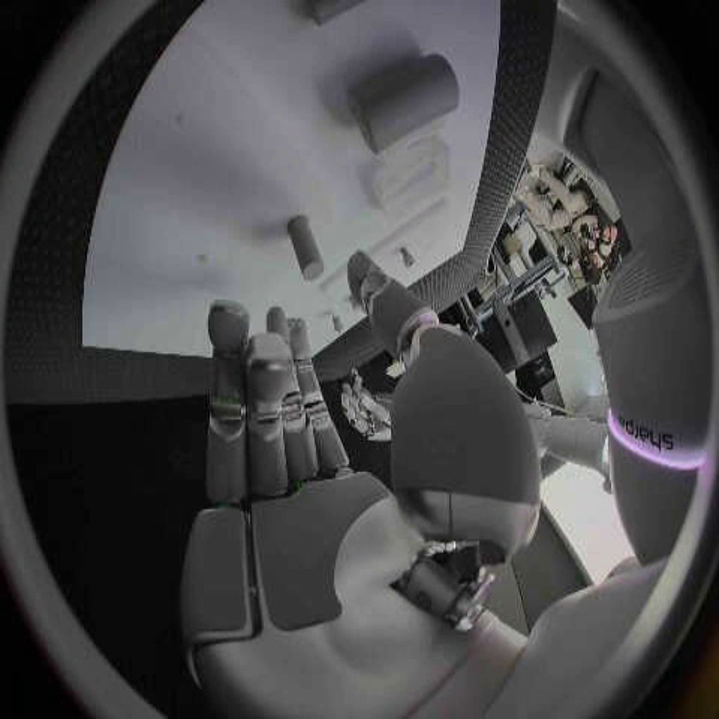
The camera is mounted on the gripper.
From this vantage point, how far off is pixel 466,243? Round it. Don't use digits.

thirty-three centimetres

Depth difference? pixel 459,294 vs. the point at pixel 304,247. Round it. Don't use digits.

fifty-one centimetres

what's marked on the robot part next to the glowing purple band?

the word 'sharpa'

Are the camera and pixel 471,189 separated by more than 30 centimetres? Return a boolean.

false

Which of pixel 180,334 or pixel 502,316 is the shorter distance from the camera?

pixel 180,334

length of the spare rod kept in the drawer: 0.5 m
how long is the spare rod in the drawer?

the spare rod is 0.5 m long.

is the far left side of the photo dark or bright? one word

dark

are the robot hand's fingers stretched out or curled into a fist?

the fingers are stretched out.

